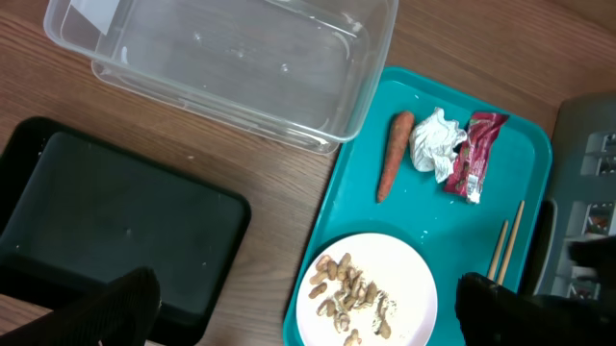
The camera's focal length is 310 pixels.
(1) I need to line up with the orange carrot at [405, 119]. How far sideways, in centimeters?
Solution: right 12.7
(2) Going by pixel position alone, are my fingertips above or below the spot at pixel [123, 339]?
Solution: above
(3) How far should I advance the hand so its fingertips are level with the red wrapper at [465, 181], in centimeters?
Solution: 30.3
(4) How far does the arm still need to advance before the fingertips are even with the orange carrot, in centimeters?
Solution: 32.9
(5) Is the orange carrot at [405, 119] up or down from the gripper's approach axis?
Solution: down
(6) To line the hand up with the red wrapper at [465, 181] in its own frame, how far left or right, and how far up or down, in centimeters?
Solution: right 21.1 and down 12.2
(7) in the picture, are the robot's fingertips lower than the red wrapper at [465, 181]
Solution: yes
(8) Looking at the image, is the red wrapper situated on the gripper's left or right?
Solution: right
